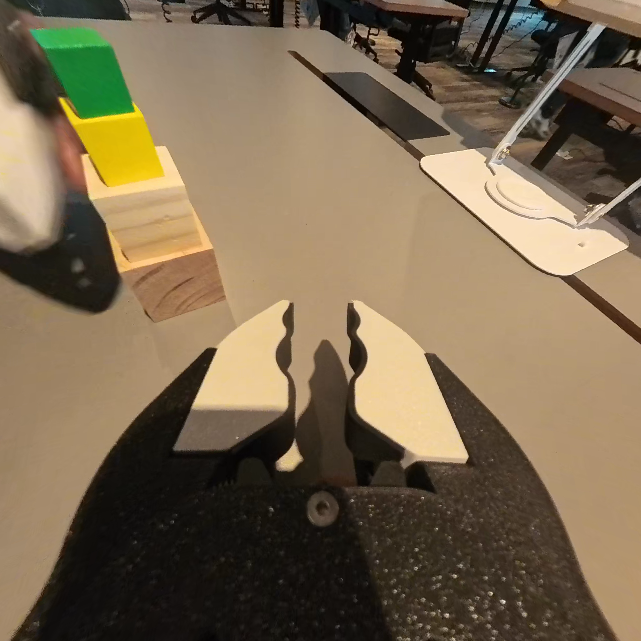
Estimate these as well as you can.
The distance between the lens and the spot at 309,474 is 0.149 metres.
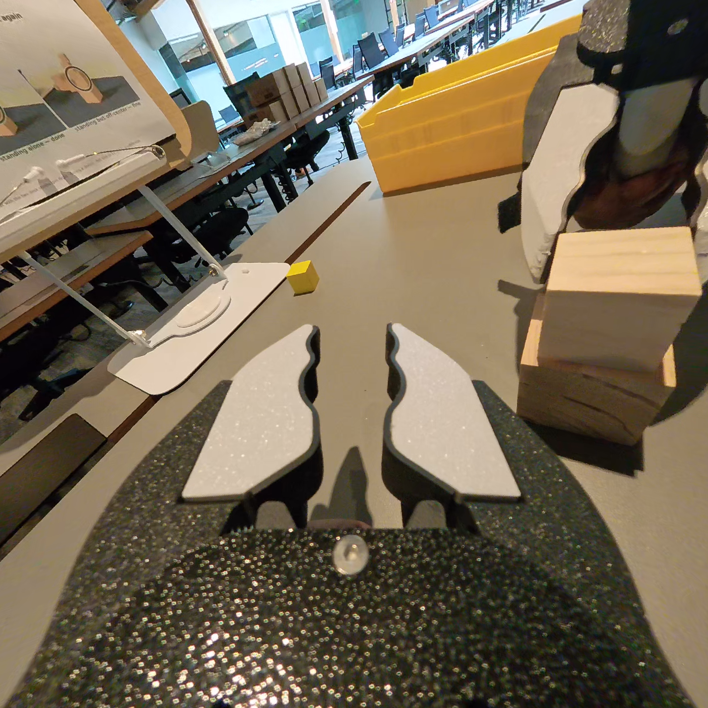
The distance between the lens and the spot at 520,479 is 0.067 metres.
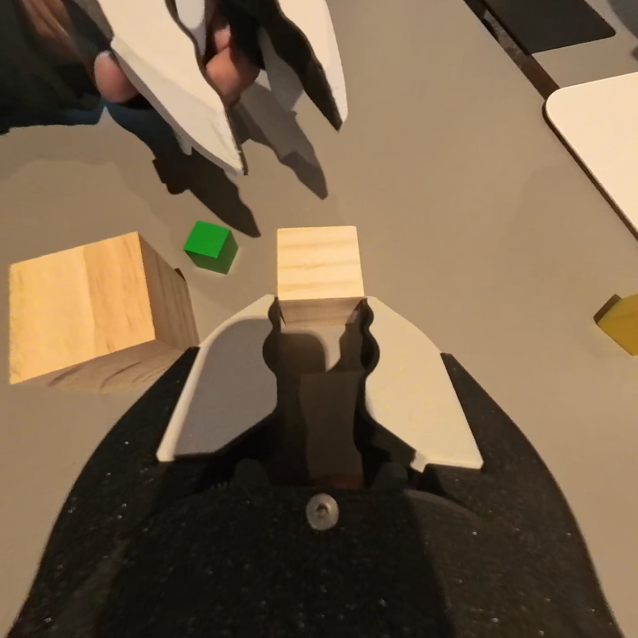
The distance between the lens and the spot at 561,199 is 0.192 metres.
